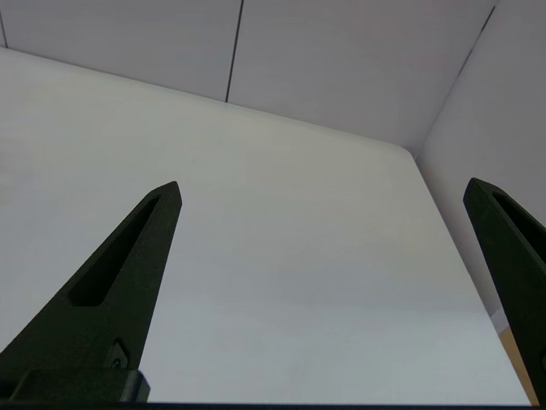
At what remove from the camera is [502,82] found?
494mm

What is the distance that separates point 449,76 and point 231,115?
37.2cm

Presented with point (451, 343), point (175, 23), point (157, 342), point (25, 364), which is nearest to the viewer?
point (25, 364)

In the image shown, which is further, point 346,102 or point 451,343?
point 346,102

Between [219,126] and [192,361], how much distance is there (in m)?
0.401

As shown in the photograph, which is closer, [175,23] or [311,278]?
[311,278]

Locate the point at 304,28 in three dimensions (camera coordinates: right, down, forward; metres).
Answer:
(0.050, -0.274, 0.569)

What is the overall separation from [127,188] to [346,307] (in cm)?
26.6

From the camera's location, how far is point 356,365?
294mm

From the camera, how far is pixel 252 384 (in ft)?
0.864

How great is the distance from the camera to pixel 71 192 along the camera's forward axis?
0.386 meters

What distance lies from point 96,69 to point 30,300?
1.568 ft

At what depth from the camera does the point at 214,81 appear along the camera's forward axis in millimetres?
625

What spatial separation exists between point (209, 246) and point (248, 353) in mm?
121

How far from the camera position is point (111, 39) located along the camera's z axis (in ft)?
1.962

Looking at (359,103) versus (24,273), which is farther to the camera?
(359,103)

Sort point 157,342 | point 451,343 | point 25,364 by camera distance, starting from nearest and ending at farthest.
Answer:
1. point 25,364
2. point 157,342
3. point 451,343

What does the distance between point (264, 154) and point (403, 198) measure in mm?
217

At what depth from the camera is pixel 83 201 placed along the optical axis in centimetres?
37.9

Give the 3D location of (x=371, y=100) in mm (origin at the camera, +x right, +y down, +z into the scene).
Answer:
(170, -180, 629)

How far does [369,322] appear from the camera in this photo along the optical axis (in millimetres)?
333

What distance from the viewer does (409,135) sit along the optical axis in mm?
662

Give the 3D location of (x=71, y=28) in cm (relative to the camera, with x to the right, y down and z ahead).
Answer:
(-31.8, -28.0, 59.3)
